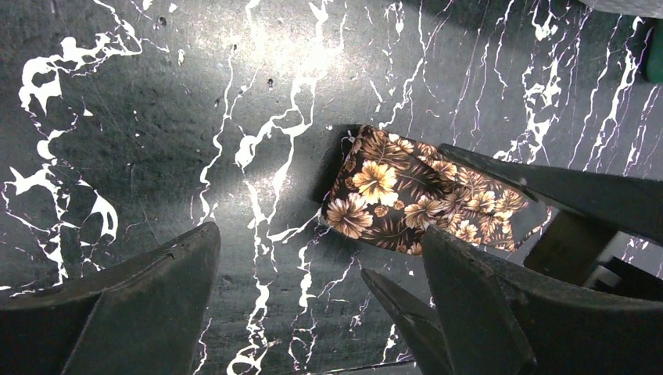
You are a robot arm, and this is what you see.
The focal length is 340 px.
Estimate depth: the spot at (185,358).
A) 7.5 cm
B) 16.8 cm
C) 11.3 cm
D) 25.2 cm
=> C
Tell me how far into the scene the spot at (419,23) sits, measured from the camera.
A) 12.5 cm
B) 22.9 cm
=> B
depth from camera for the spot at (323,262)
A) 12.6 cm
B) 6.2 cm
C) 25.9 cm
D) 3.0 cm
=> C
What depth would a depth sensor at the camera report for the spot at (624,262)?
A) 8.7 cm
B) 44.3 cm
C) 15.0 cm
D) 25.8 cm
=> C
